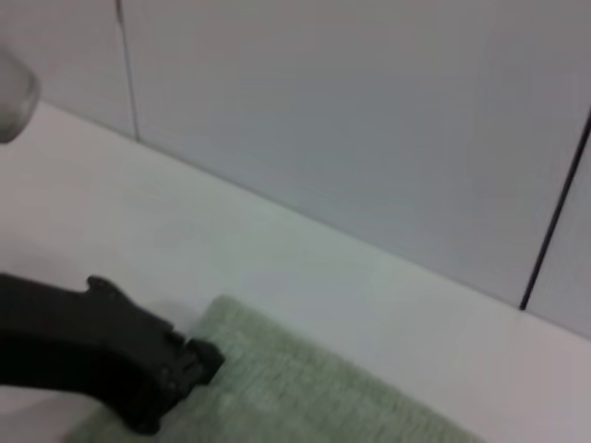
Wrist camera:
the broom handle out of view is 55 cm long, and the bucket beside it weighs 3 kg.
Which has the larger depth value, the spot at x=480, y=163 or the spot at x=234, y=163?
spot at x=234, y=163
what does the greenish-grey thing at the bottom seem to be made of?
it looks like it's made of a soft, fuzzy fabric.
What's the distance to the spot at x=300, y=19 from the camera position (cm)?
37.4
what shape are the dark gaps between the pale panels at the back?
thin straight lines
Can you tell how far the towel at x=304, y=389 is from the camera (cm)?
30.5
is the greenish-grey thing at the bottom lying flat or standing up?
lying flat
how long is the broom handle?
the broom handle is 55 cm long.
